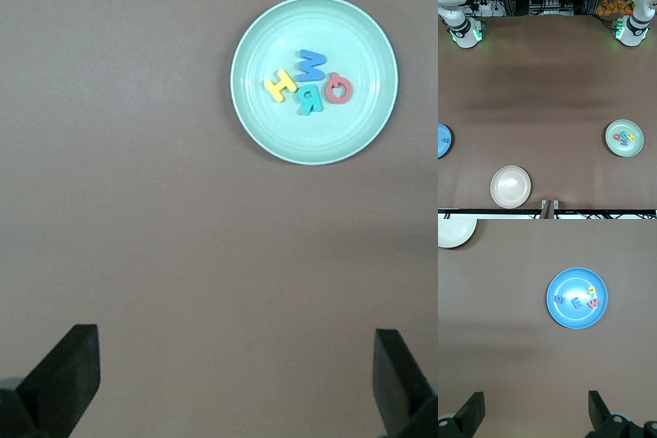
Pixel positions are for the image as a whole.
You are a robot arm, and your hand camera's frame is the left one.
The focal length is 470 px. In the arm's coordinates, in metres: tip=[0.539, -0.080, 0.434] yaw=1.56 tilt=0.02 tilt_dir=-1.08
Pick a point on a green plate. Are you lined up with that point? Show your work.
Green plate: pixel (314, 141)
Spot straight below the gripper: (266, 189)
Gap right in the picture ≈ 0.061 m
Gap up in the picture ≈ 0.061 m
Picture right, in the arm's axes = (cos(yaw), sin(yaw)) = (cos(1.56), sin(1.56)) = (0.011, 1.000)
Picture up, in the arm's axes = (-sin(yaw), cos(yaw)) = (-1.000, 0.011)
Move = gap right * picture right + gap up * picture up = 0.061 * (0.011, 1.000) + 0.061 * (-1.000, 0.011) = (-0.060, 0.062) m
Target = tip + move = (0.539, -0.080) + (-0.060, 0.062) = (0.479, -0.018) m
Length of the move = sqrt((-0.060)^2 + 0.062^2) = 0.086 m
Lined up (within 0.02 m)? 0.086 >= 0.02, so no
